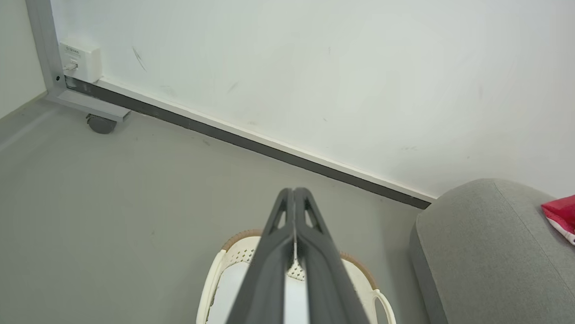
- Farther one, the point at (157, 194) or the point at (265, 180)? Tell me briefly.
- the point at (265, 180)
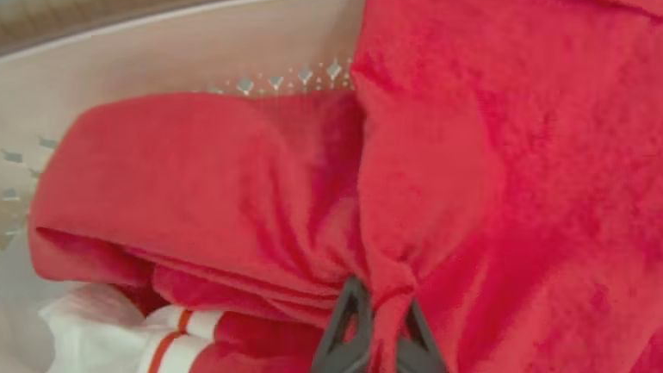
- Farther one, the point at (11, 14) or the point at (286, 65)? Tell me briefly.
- the point at (286, 65)
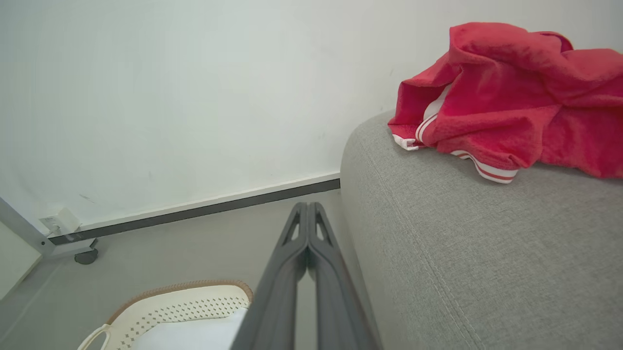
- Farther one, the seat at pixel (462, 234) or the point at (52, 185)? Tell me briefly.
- the point at (52, 185)
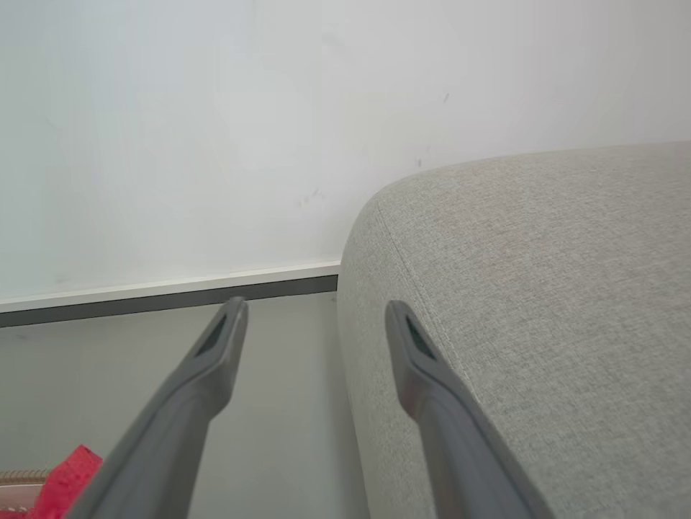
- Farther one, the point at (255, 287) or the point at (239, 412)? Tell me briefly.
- the point at (255, 287)
